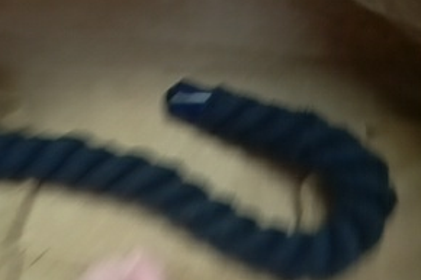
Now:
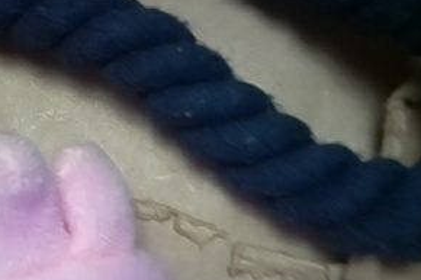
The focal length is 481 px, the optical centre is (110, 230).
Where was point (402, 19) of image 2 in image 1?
[297, 154]
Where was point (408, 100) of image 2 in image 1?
[312, 186]
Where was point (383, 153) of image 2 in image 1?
[302, 217]
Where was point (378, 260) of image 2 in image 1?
out of view
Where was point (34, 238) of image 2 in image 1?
out of view
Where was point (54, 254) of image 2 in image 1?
out of view
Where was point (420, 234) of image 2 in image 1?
[323, 268]
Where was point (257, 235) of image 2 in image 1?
[237, 276]
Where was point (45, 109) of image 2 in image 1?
[100, 219]
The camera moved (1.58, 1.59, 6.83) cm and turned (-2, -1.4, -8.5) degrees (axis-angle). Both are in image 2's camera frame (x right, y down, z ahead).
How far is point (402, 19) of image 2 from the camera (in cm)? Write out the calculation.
Same point in image 1: (297, 154)
Lens distortion: too large to triangulate
Depth ≈ 7.7 cm
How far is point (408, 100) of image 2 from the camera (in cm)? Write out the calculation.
Same point in image 1: (312, 186)
Lens distortion: too large to triangulate
Depth ≈ 9.0 cm
